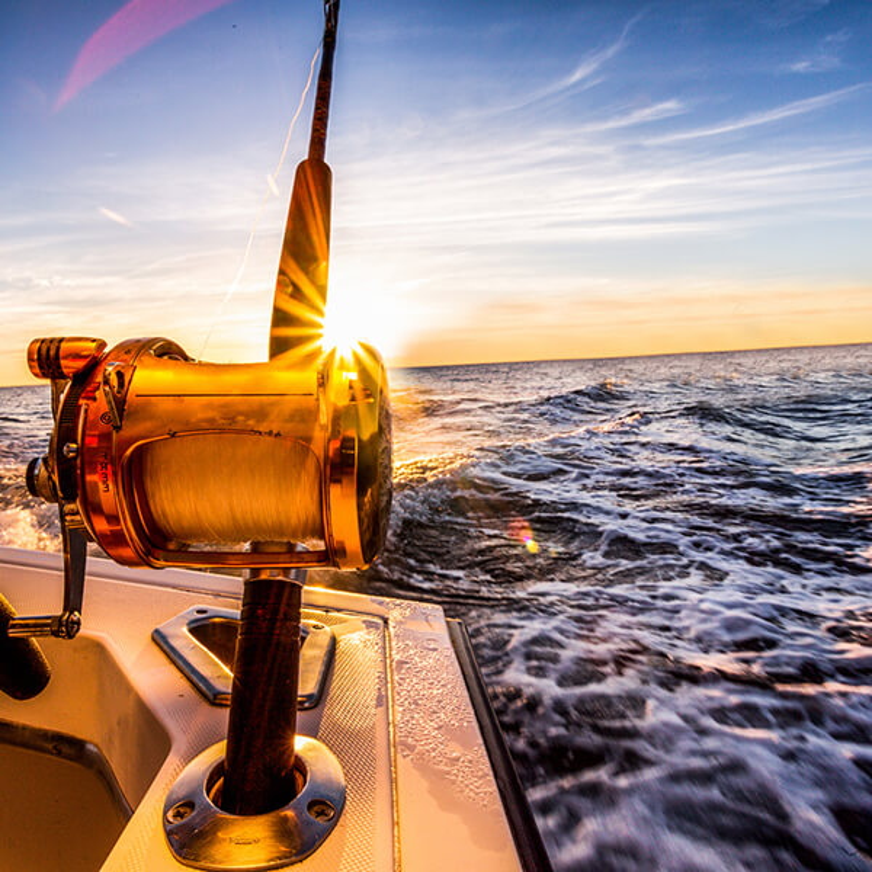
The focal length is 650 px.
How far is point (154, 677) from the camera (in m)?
0.444
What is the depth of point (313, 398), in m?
0.278
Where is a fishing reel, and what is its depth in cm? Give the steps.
Position in the image: (214, 457)
Edge pixels: (34, 459), (388, 468)
Size in the image = sqrt((388 - 34)^2 + (468 - 459)^2) = 354 px
Real size: about 16.0 cm
Depth = focal length * real size / size in the image = 650 * 16.0 / 354 = 29.4 cm
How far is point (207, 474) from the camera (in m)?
0.303
